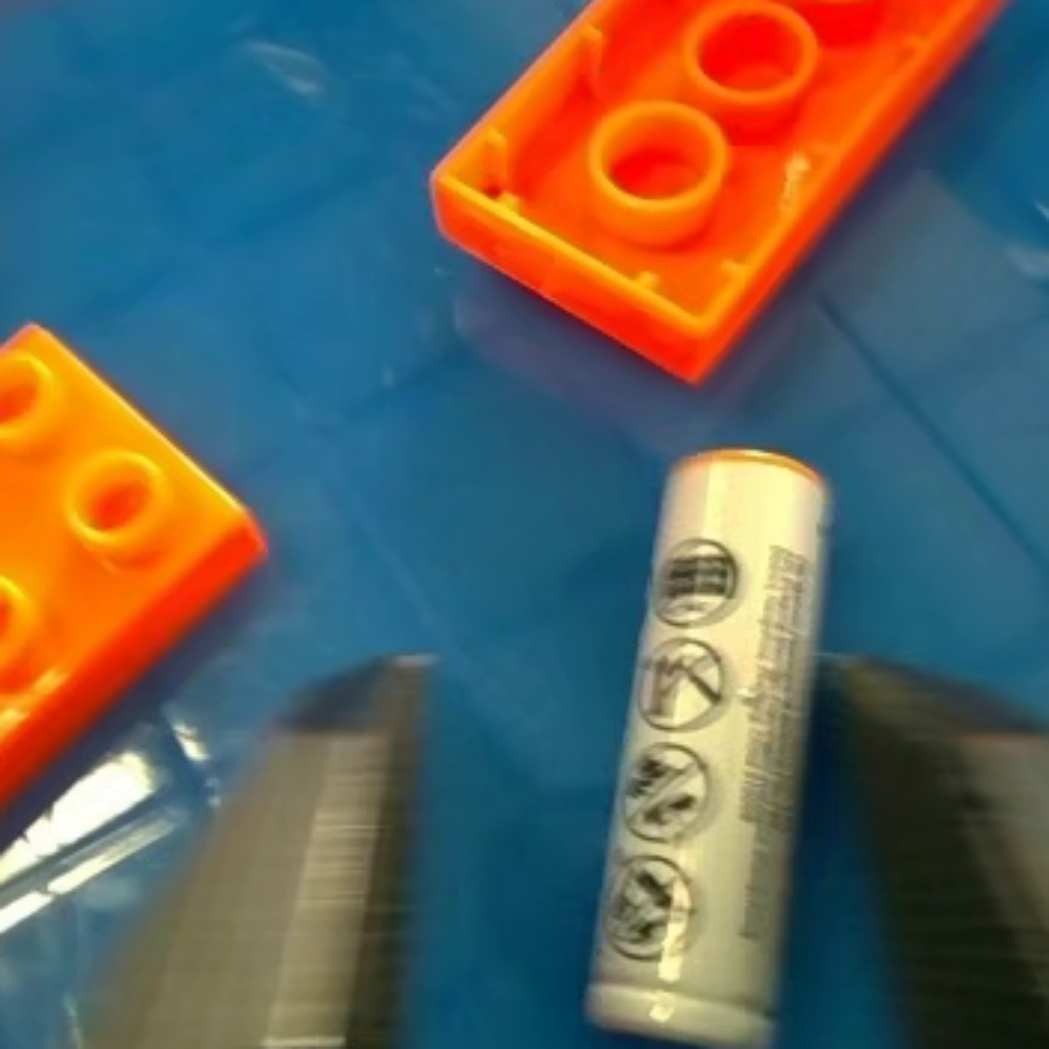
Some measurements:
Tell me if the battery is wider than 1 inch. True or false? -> false
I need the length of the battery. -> about 2.0 inches
